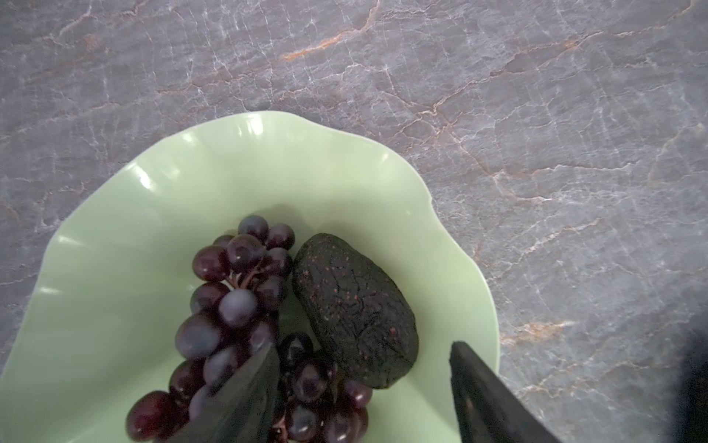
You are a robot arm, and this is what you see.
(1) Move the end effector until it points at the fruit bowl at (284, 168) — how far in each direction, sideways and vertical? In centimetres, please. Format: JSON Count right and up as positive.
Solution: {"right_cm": -4.1, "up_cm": 4.7}
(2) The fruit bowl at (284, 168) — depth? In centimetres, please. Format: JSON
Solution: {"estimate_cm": 14.7}
